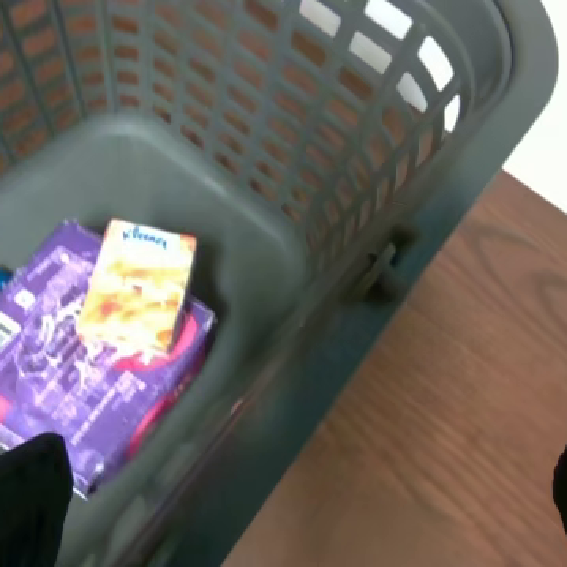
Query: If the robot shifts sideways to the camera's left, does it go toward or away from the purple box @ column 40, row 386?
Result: toward
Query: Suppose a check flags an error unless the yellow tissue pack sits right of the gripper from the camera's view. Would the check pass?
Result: no
